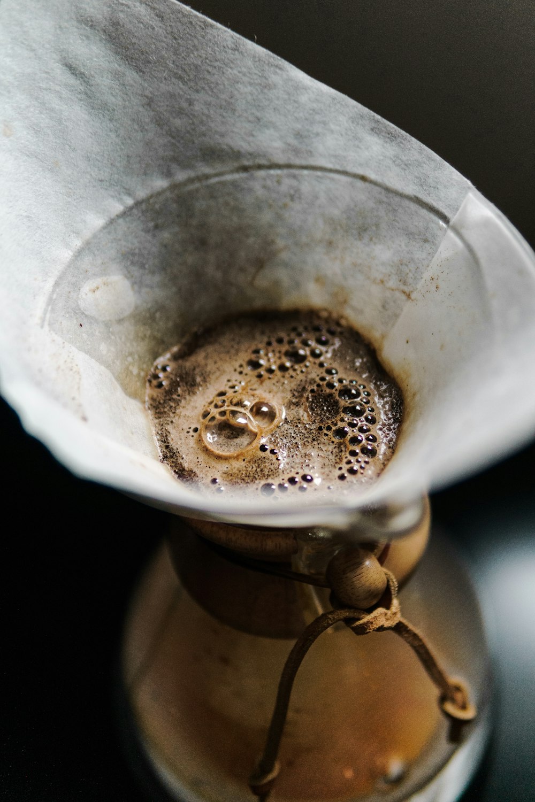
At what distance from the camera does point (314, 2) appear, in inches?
15.1 inches, roughly.
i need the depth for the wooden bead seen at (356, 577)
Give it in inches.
11.9 inches, roughly.
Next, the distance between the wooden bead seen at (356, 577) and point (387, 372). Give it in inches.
Roughly 3.1 inches in a straight line.
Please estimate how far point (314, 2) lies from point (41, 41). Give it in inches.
It comes to 4.6 inches.
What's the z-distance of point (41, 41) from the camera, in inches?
I'd say 12.5 inches.
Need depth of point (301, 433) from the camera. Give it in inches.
Approximately 13.3 inches.
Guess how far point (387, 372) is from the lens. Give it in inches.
Around 13.6 inches.
